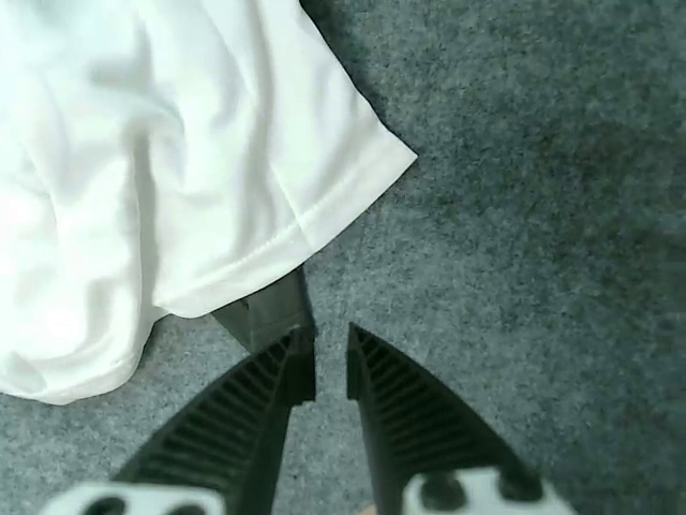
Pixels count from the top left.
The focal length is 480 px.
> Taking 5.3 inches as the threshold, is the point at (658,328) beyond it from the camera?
yep
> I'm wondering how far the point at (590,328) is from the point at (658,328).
Best guess: 31 millimeters.
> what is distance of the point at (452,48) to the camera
219 millimeters from the camera.
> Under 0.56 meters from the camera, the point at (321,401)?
yep
